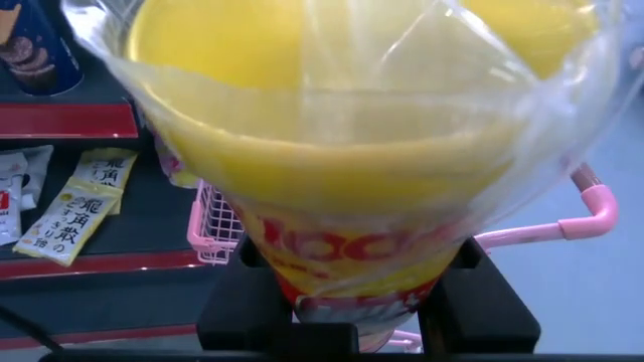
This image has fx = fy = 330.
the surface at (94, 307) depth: 101.9 centimeters
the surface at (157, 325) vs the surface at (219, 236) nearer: the surface at (219, 236)
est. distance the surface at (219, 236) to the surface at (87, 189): 43.9 centimeters
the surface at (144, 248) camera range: 73.6 centimeters
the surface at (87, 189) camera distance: 78.3 centimeters
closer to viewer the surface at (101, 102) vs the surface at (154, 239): the surface at (101, 102)
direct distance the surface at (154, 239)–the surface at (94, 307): 48.9 centimeters
